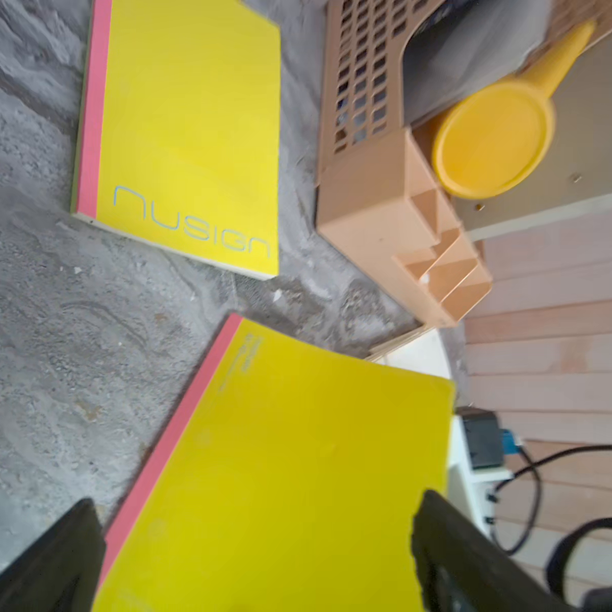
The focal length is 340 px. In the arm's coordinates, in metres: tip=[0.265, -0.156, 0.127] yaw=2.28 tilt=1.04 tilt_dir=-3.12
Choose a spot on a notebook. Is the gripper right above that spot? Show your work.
Notebook: pixel (180, 116)
Where the gripper would land: (93, 466)
Error right in the image ≈ 0.024 m
Error up in the image ≈ 0.197 m
Image right, in the arm's axes = (cos(yaw), sin(yaw)) = (cos(2.28), sin(2.28)) = (-0.651, 0.759)
Image up, in the arm's axes = (-sin(yaw), cos(yaw)) = (-0.759, -0.651)
Move = error right × image right + error up × image up = 0.024 × (-0.651, 0.759) + 0.197 × (-0.759, -0.651) = (-0.165, -0.110) m
Goal = tip + move = (0.265, -0.156) + (-0.165, -0.110) = (0.100, -0.266) m
Distance to move = √((-0.165)² + (-0.110)²) = 0.198 m
Lined up (within 0.02 m)? 0.198 ≥ 0.02, so no
